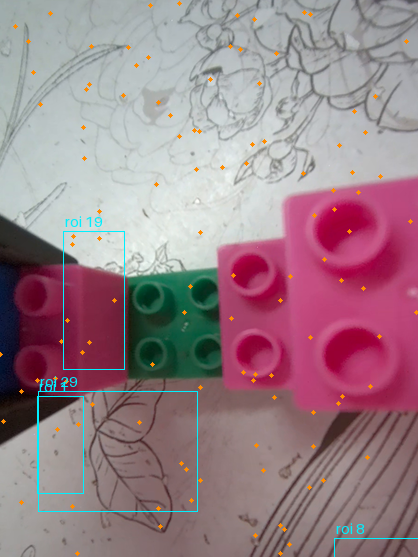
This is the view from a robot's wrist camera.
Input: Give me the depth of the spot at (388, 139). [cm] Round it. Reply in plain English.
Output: The distance between the lens and the spot at (388, 139) is 10 cm.
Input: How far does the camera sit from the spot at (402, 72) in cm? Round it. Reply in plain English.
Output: The camera depth at the spot at (402, 72) is 10 cm.
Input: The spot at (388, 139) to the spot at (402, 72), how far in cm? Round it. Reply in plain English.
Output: In the real scene, the spot at (388, 139) and the spot at (402, 72) are separated by 2 cm, point to point.
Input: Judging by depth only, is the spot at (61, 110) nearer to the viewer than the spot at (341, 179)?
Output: nope
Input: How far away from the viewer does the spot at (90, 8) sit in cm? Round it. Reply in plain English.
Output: The z-distance from the camera to the spot at (90, 8) is 15 cm.
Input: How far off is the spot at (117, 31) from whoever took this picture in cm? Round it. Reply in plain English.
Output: The spot at (117, 31) is at a depth of 14 cm.
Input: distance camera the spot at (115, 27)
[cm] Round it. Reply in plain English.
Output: The z-distance from the camera to the spot at (115, 27) is 14 cm.
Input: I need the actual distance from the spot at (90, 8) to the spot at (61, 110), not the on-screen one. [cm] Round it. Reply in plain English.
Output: The spot at (61, 110) lies at a distance from the spot at (90, 8) of about 4 cm.
